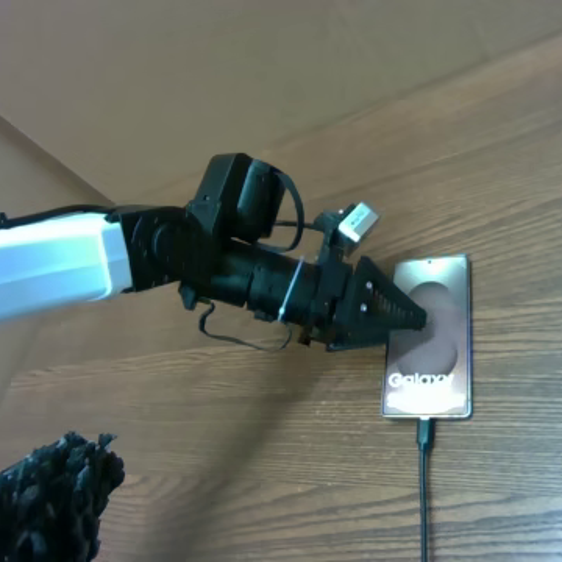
For alignment with the phone near (428, 358), what lateral step should the arm take? Measure in millimetres. right: 64
Along the direction of approach, how far does the phone near (428, 358) lie ahead of the tips? Measure in millimetres. 325
